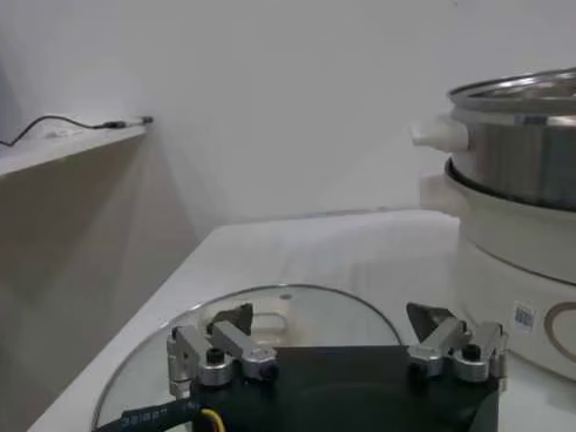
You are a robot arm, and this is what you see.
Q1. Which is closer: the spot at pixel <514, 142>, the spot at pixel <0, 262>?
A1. spot at pixel <514, 142>

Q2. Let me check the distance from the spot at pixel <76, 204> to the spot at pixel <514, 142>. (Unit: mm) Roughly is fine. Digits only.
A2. 815

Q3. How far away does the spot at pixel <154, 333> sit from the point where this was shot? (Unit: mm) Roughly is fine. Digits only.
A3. 453

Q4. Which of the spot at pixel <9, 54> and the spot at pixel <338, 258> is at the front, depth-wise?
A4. spot at pixel <338, 258>

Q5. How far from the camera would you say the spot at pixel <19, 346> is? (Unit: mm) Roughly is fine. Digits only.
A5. 982

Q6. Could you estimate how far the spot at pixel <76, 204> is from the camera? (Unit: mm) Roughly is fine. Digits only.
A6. 819

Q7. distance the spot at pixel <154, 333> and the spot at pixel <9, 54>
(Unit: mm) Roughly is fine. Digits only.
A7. 642

